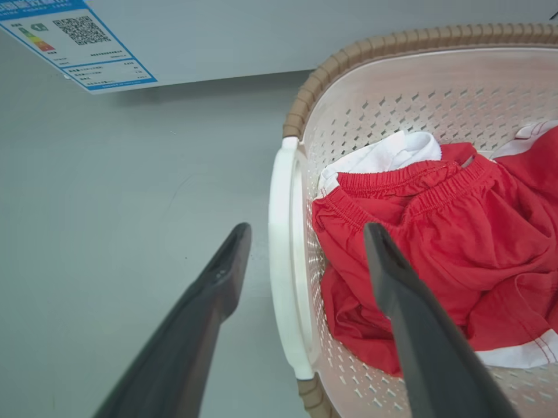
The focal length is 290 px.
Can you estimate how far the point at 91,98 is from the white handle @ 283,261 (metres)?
0.336 m.
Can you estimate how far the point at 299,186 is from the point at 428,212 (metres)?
0.145 m.
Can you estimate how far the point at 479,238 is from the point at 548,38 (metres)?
0.137 m.
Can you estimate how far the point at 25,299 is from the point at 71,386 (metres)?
0.103 m.
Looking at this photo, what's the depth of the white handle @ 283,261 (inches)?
4.8 in.
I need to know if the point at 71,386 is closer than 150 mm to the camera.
No.
